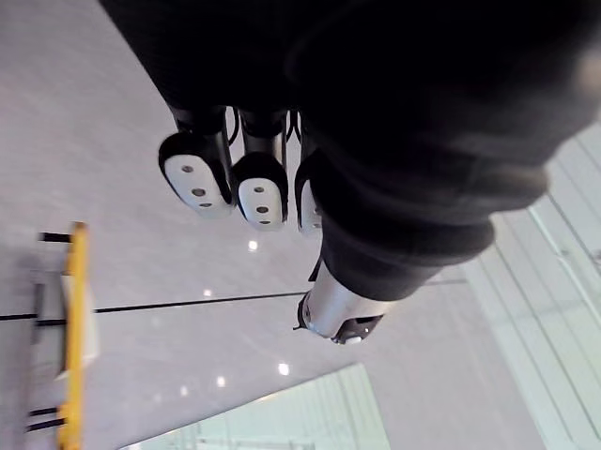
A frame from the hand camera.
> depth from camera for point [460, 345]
About 43.2 inches from the camera.
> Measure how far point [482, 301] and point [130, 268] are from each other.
They're about 60.2 inches apart.
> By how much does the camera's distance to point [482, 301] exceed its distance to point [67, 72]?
32.8 inches more distance.
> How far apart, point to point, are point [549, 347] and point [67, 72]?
They're about 79.3 inches apart.
